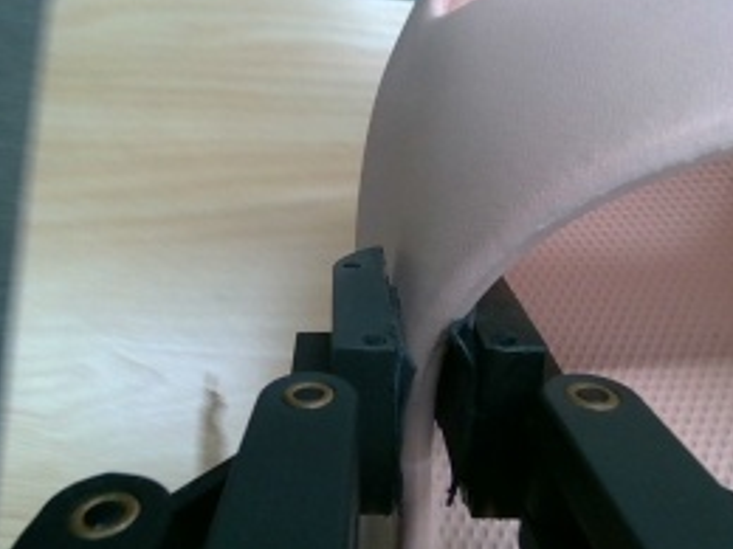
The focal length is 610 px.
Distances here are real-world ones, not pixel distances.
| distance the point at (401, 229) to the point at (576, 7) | 39 millimeters. |
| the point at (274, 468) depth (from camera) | 60 millimeters. |
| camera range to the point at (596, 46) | 79 millimeters. |
